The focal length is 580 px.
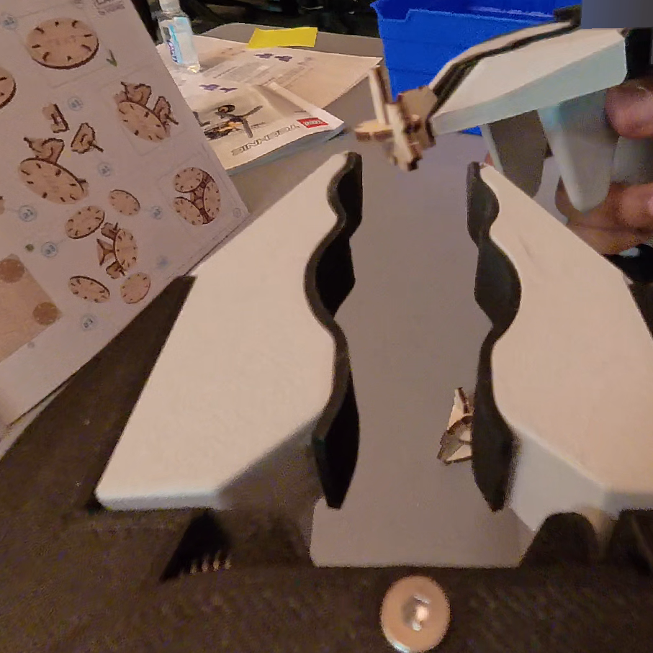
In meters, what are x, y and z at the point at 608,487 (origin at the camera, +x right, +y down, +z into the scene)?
(0.031, 0.017, 0.064)

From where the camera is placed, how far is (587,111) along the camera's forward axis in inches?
6.47

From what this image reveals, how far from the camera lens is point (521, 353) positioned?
3.12 inches

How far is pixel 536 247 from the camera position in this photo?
96mm

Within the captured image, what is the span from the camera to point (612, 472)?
0.065m

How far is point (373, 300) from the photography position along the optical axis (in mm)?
327

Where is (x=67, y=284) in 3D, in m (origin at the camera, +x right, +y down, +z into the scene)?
(-0.124, -0.025, 0.313)

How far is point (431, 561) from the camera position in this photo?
0.226 m

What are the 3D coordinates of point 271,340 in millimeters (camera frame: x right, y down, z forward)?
(-7, 1, 87)

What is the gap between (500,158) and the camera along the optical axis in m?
0.190

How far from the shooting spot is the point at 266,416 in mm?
77

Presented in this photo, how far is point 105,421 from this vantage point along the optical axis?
0.262 ft
